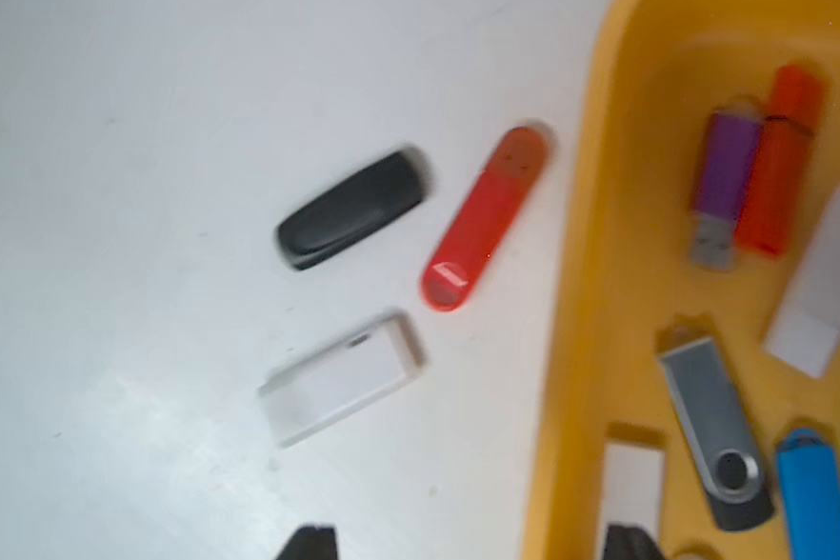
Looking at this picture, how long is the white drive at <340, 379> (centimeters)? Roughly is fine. ~5 centimeters.
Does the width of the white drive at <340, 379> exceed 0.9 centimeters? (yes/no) Yes.
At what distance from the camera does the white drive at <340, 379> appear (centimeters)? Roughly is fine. ~21 centimeters.
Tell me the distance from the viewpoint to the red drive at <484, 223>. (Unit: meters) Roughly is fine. ~0.21 meters.
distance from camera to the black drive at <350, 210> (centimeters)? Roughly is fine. ~21 centimeters.
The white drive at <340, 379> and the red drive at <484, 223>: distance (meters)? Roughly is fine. ~0.07 meters.
